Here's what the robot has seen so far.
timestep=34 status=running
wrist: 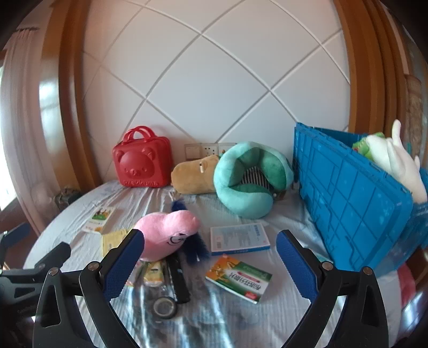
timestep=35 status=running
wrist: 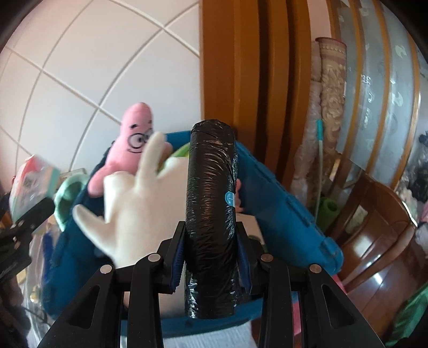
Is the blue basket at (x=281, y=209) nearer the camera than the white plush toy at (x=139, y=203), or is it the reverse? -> white plush toy
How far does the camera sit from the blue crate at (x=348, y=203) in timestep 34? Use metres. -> 0.251
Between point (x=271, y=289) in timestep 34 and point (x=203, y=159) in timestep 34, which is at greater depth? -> point (x=203, y=159) in timestep 34
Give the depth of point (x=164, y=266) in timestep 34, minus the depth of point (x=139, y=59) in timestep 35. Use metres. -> -0.094
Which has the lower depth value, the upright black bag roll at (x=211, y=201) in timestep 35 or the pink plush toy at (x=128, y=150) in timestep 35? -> upright black bag roll
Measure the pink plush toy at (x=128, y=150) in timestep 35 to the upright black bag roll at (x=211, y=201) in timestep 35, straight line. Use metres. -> 0.253
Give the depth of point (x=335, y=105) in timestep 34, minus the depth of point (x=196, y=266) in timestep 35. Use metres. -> 0.505
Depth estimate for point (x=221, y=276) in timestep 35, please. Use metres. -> 0.090
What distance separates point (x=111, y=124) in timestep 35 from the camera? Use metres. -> 0.586
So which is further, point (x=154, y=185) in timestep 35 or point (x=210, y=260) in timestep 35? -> point (x=154, y=185) in timestep 35
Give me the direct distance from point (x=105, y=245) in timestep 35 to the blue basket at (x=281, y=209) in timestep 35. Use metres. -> 0.278
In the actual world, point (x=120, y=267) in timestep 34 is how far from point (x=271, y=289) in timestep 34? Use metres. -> 0.376
